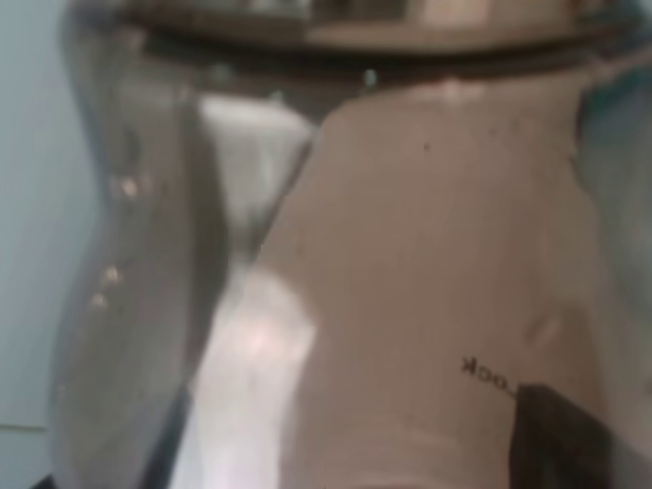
> Is the gap between the camera and the spot at pixel (20, 222) smaller than 90 cm?
Yes.
> Is the gap between the camera and the spot at pixel (16, 109) smaller than 70 cm?
Yes.
> Is the gap between the camera and the spot at pixel (39, 196) smaller than 19 cm?
No.
